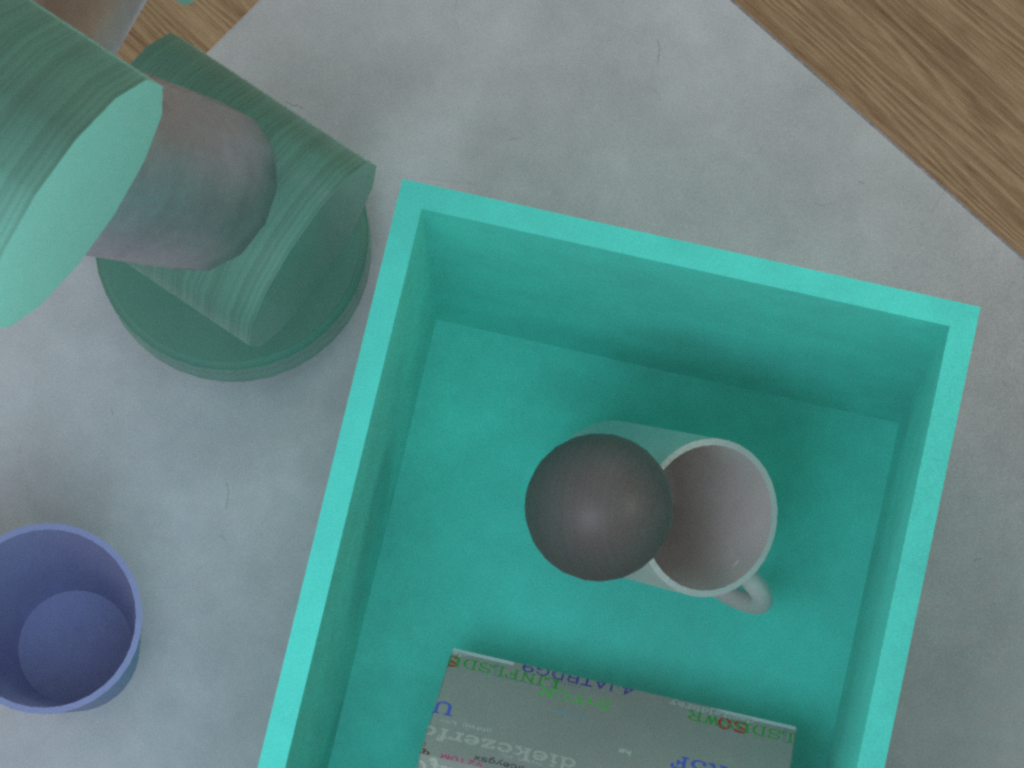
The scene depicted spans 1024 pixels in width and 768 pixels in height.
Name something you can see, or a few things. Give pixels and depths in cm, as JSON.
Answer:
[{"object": "cup", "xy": [65, 620], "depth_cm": 169.6}]

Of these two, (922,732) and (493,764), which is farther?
(922,732)

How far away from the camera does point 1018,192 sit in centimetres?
245.0

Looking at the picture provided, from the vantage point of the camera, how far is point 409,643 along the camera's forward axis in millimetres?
1694

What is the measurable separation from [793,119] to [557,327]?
176 mm

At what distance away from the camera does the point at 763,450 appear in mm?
1712

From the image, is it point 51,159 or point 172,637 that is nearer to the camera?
point 51,159

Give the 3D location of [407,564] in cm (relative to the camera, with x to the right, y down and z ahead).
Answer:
(-5.2, 8.9, 170.2)

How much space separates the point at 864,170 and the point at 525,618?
0.941 feet

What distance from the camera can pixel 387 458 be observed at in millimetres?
1626

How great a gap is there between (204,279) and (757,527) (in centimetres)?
28.4

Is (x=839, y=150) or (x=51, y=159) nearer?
(x=51, y=159)

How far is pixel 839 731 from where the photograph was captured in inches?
64.46

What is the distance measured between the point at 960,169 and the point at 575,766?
0.974m

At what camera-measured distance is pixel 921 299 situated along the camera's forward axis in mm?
1505

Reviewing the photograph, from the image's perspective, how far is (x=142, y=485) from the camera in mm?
1714

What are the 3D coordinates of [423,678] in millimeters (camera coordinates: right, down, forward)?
(-43, 145, 1690)

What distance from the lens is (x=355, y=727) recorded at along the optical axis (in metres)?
1.685
